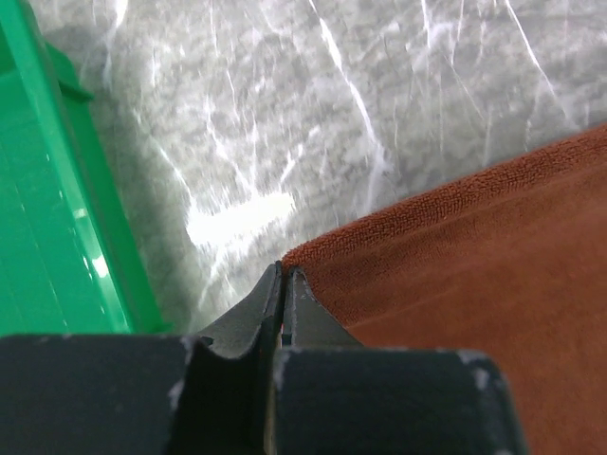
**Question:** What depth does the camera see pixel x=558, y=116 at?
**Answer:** Roughly 229 mm from the viewpoint.

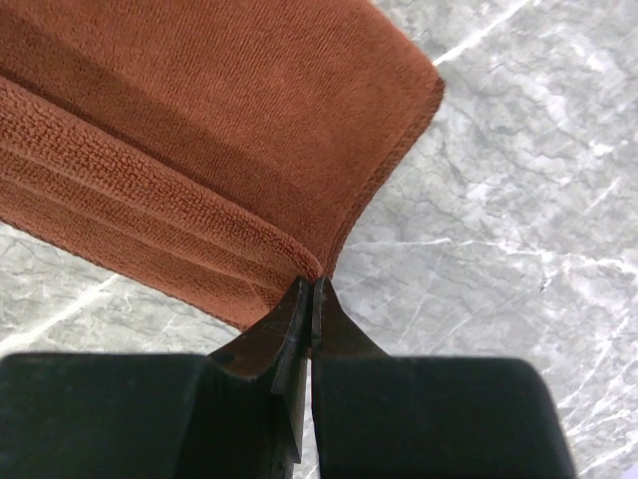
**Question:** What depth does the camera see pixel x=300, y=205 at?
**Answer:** Roughly 173 mm from the viewpoint.

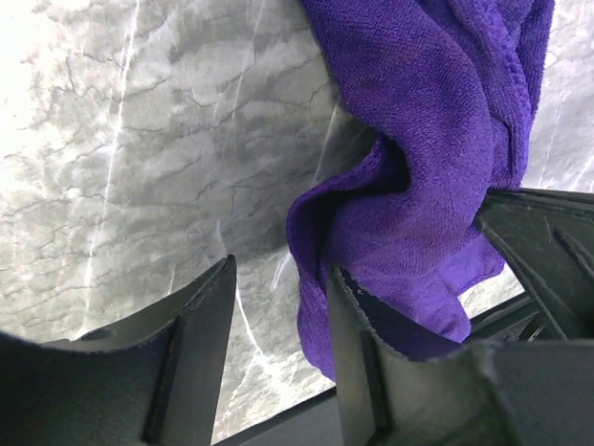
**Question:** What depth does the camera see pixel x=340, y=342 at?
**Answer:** Roughly 107 mm from the viewpoint.

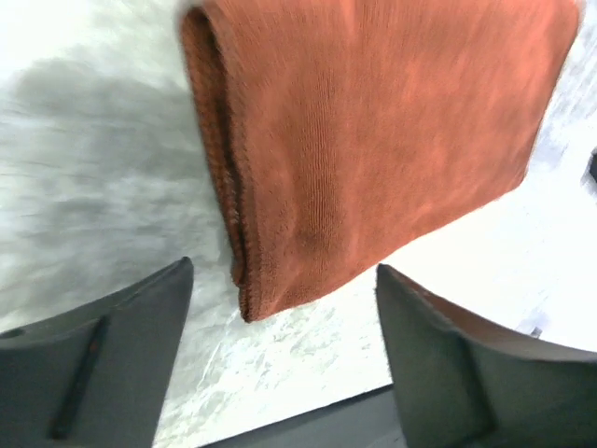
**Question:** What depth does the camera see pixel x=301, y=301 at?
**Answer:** Roughly 217 mm from the viewpoint.

